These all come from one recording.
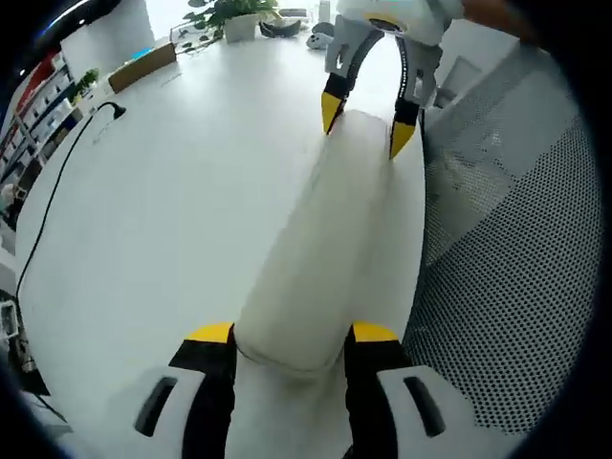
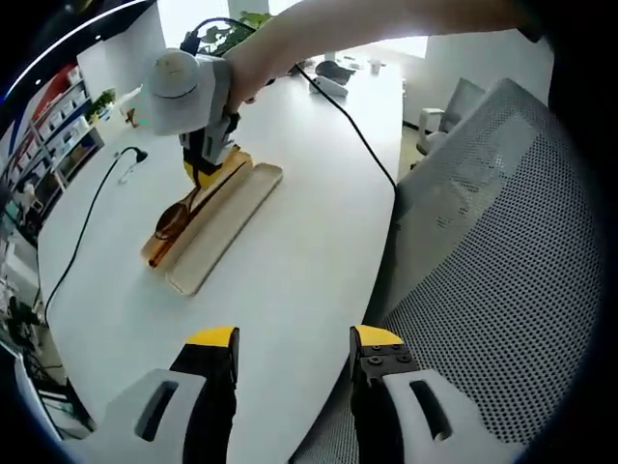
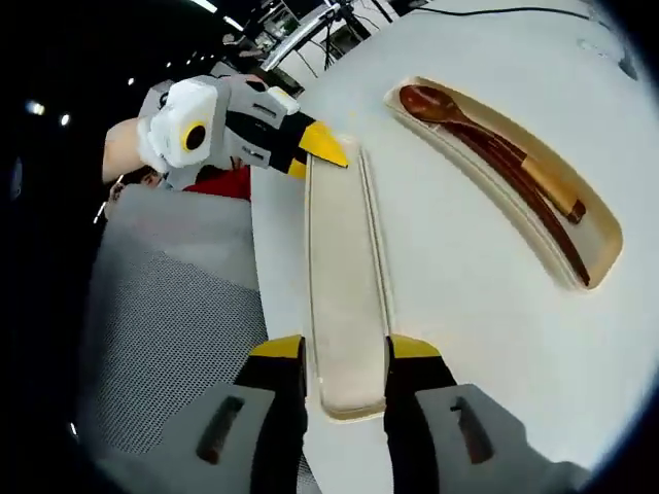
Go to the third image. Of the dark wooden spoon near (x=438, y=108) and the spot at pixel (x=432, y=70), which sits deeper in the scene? The spot at pixel (x=432, y=70) is the farther one.
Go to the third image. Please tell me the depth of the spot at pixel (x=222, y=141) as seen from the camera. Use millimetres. Depth: 174 millimetres.
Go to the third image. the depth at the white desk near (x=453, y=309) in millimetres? I'd estimate 118 millimetres.
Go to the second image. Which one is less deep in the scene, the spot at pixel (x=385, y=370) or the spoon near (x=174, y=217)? Pretty sure it's the spot at pixel (x=385, y=370).
